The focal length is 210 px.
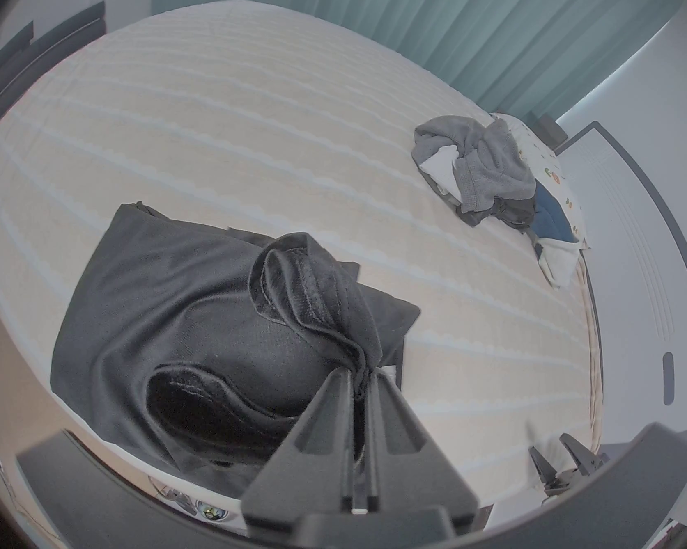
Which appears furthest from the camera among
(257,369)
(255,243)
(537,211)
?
(537,211)

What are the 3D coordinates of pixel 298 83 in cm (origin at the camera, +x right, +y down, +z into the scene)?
(-9.1, -36.0, 31.4)

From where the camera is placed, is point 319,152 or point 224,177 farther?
point 319,152

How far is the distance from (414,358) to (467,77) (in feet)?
5.20

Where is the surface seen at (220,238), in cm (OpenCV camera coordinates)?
(-10.2, -2.9, 16.3)

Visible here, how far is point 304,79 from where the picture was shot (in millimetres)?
326

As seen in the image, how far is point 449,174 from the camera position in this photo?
0.30 m

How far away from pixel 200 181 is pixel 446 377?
35.4 centimetres

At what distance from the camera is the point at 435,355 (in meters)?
0.23

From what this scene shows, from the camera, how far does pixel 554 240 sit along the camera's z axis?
13.68 inches

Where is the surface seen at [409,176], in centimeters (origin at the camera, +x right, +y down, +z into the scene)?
(10.5, -15.7, 31.4)

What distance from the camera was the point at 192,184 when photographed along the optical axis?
19.4 centimetres

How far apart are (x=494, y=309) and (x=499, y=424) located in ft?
0.57

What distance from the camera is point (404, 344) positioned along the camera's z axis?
21.7 cm

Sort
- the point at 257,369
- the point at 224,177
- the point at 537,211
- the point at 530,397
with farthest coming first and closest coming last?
the point at 537,211
the point at 530,397
the point at 224,177
the point at 257,369

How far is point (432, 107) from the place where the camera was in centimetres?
48.5

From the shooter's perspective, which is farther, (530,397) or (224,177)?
(530,397)

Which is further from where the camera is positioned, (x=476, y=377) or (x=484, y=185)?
(x=484, y=185)

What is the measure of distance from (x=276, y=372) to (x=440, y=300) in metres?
0.20

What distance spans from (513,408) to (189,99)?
2.249 ft

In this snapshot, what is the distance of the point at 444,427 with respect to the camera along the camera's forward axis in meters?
0.20

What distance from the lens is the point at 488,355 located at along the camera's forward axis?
0.830 feet

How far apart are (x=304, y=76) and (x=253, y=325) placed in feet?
1.57
